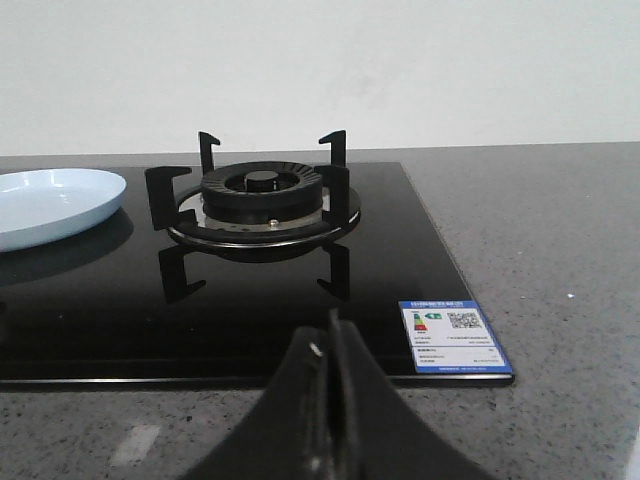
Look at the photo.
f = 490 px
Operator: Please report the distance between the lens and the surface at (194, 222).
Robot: 40.8 centimeters
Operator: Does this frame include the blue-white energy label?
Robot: yes
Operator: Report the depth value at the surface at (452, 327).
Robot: 27.2 centimeters
